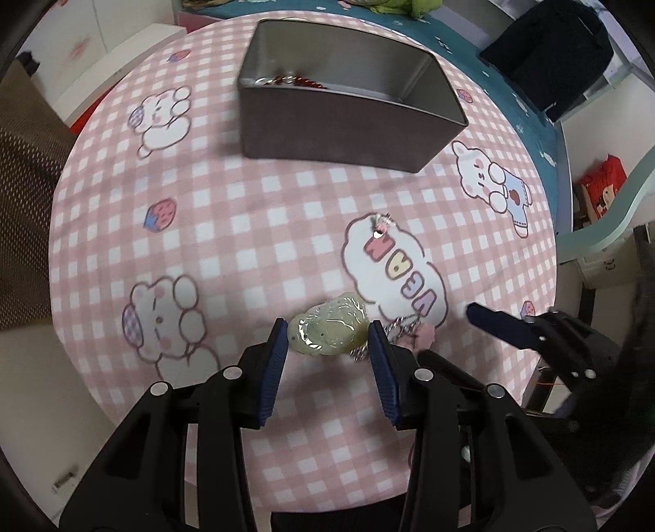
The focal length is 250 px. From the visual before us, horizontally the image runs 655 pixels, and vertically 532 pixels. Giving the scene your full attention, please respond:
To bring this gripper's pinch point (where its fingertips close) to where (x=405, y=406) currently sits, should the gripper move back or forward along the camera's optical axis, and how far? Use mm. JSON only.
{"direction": "back", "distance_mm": 64}

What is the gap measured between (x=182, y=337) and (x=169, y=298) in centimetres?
2.5

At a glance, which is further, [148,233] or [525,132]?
[525,132]

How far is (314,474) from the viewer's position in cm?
12.7

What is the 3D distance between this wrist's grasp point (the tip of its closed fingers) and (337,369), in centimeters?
3.6

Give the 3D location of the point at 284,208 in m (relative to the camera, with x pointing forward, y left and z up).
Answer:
(0.159, 0.028, 0.035)

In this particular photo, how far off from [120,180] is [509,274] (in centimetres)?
34.4

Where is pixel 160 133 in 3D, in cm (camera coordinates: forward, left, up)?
(14.8, 13.4, 10.3)

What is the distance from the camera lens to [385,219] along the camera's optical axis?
172mm

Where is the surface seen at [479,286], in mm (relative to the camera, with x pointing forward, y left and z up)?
(184, -127, -19)

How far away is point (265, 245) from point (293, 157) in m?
0.065

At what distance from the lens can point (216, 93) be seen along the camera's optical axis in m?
0.164

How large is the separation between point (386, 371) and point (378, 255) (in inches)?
3.77

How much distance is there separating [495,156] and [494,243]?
0.119m

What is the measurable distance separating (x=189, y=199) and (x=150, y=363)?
0.364ft

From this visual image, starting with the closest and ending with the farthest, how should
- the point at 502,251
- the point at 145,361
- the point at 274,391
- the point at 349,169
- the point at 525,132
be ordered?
the point at 274,391, the point at 145,361, the point at 349,169, the point at 502,251, the point at 525,132

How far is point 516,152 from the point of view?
24.3 cm

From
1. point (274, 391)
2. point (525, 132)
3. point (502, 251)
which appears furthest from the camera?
point (525, 132)

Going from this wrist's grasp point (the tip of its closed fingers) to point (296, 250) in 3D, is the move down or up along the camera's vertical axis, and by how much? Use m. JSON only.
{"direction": "up", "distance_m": 0.043}

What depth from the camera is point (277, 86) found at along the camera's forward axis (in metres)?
0.100

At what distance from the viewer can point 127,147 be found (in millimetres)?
139

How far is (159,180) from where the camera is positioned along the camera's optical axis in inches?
5.61

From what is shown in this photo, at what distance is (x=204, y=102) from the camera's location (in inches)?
6.32

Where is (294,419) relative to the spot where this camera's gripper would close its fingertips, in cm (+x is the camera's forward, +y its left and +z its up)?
(0.4, 2.1, -6.3)

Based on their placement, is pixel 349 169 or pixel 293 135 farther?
pixel 349 169

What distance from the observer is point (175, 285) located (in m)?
0.134

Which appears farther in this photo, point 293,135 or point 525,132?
point 525,132
